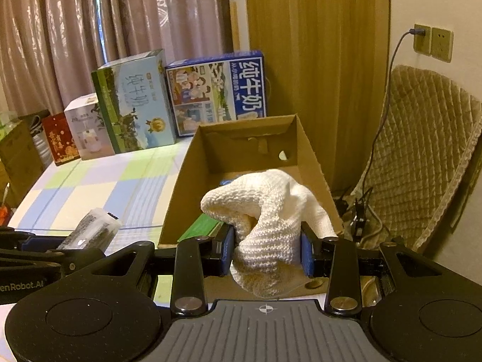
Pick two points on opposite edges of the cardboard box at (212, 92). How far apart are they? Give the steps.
Physical size ~ 27.6 cm
Edge pixels: (170, 99), (264, 85)
Size in pixels = sqrt((264 - 170)**2 + (99 - 85)**2) = 95 px
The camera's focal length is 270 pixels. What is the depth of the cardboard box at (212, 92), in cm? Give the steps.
Depth = focal length * physical size / size in pixels = 270 * 27.6 / 95 = 78.4 cm
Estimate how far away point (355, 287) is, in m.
0.064
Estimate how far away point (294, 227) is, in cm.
11.8
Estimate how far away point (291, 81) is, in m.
0.844
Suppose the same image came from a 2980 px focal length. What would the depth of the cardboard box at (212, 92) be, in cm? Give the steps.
Depth = focal length * physical size / size in pixels = 2980 * 27.6 / 95 = 865.8 cm
